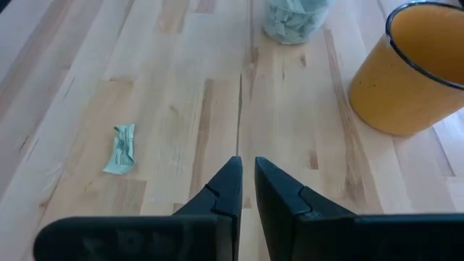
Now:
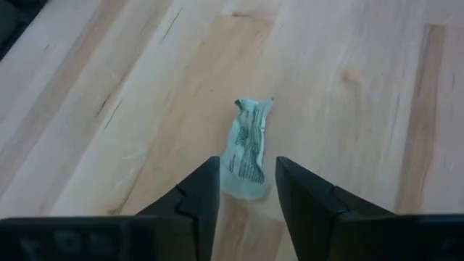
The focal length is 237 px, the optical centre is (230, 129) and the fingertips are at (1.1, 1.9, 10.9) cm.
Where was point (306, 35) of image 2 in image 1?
[152, 87]
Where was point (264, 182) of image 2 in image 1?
[133, 163]
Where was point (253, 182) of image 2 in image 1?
[127, 164]
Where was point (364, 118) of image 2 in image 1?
[180, 126]
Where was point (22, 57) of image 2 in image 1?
out of view
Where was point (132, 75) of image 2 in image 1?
[44, 122]
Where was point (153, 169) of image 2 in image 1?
[69, 174]
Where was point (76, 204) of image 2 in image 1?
[16, 204]
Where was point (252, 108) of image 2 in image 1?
[124, 129]
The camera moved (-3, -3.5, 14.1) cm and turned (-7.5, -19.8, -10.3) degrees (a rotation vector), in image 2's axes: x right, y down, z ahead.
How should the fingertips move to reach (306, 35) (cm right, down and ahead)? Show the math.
In image 1: (152, 87)
Lens distortion: small
Corrected for the turn = (152, 87) rotated by (7.5, 19.8, 10.3) degrees = (246, 51)
Disparity in x = 246 - 306 = -60 px
Pixels from centre = 246 - 230 = 16 px
Depth = (focal length · move right - pixels from centre · move ahead) / disparity = (237 · (-3) - 16 · 14.1) / (-60) = (-711 - 225.6) / (-60) = -936.6 / (-60) = 15.6 cm
Right of the camera = (x - centre x) · depth / focal length = (306 - 230) · 15.6 / 237 = 5.0 cm
Down from the camera = (y - centre y) · depth / focal length = (35 - 129) · 15.6 / 237 = -6.2 cm
From the fingertips = (right, down, depth) - fingertips = (5.0, -6.2, 15.6) - (1.1, 1.9, 10.9) = (3.9, -8.1, 4.7) cm
Would the fingertips close on that exact spot? no
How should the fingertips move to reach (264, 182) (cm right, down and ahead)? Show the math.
In image 1: (133, 163)
Lens distortion: small
Corrected for the turn = (133, 163) rotated by (7.5, 19.8, 10.3) degrees = (218, 121)
Disparity in y = 121 - 182 = -61 px
Pixels from centre = 121 - 129 = -8 px
Depth = (focal length · move down - pixels from centre · move ahead) / disparity = (237 · (-3.5) - (-8) · 14.1) / (-61) = (-829.5 - (-112.8)) / (-61) = -716.7 / (-61) = 11.7 cm
Right of the camera = (x - centre x) · depth / focal length = (264 - 230) · 11.7 / 237 = 1.7 cm
Down from the camera = (y - centre y) · depth / focal length = (182 - 129) · 11.7 / 237 = 2.6 cm
From the fingertips = (right, down, depth) - fingertips = (1.7, 2.6, 11.7) - (1.1, 1.9, 10.9) = (0.6, 0.7, 0.8) cm
Would the fingertips close on that exact spot? maybe
